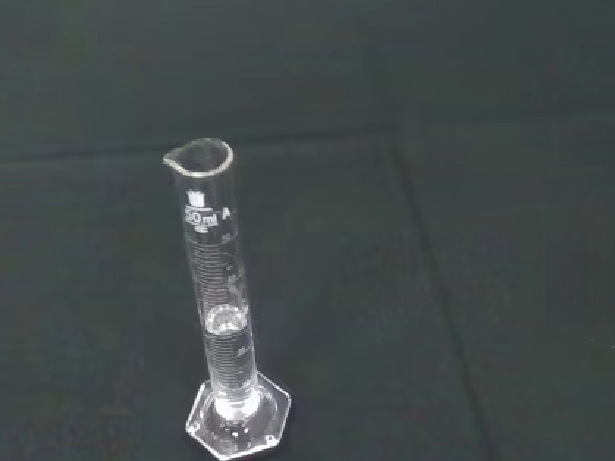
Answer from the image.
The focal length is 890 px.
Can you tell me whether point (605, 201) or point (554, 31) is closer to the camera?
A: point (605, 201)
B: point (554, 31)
A
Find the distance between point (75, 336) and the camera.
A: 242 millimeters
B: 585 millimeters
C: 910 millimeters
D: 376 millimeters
B
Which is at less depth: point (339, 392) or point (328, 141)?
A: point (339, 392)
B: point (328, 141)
A
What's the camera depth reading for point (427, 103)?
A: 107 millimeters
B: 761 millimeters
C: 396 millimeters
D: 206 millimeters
B
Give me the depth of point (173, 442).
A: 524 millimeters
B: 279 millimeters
A
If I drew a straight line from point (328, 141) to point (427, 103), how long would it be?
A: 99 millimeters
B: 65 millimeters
A
